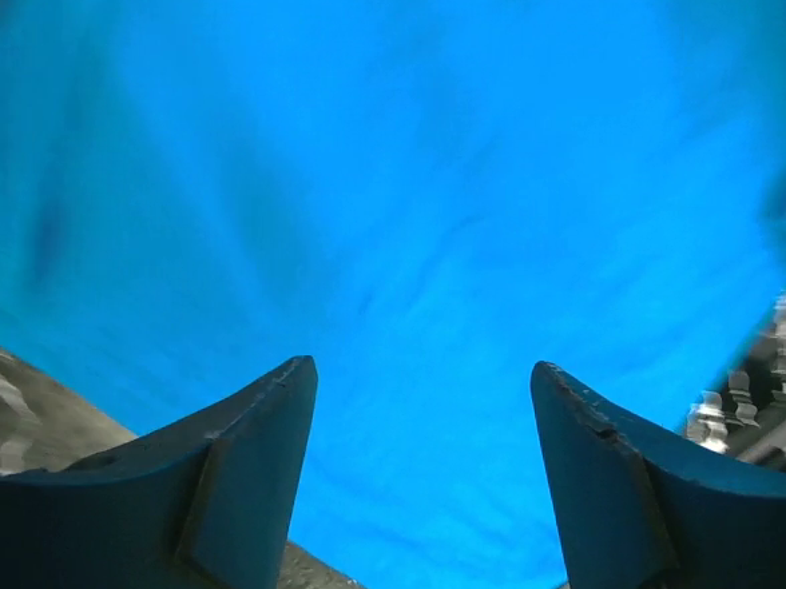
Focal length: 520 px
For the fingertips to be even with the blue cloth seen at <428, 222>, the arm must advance 5.0in.
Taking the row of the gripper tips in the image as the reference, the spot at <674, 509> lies below it.
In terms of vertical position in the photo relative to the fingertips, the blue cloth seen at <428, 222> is further up.
